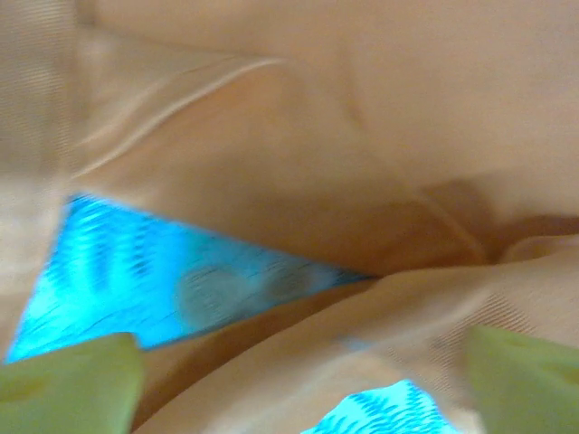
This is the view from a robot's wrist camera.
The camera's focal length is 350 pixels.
**What's the camera depth reading for the spot at pixel <380, 81>? Measure in centimetres. No need to be exact. Return JSON.**
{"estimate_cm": 18}

**Calculate the distance from the spot at pixel <437, 43> to the spot at pixel <406, 212>. Measure in centimetres. No need to be exact. Return JSON.**
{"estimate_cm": 9}

**camera distance: the spot at pixel <428, 364> less than the spot at pixel <406, 212>? Return JSON.**
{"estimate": true}

**So how far away from us is the spot at pixel <149, 39> in this picture? Measure in centimetres. No need to be exact. Return JSON.**
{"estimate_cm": 16}

**What distance separates the spot at pixel <396, 41> from the camera? Measure in centimetres. No need to be exact. Return JSON.**
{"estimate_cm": 18}

**I'd like the distance from the camera to the spot at pixel <234, 87>. Measure in centimetres. No need to be exact. Return JSON.**
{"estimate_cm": 17}

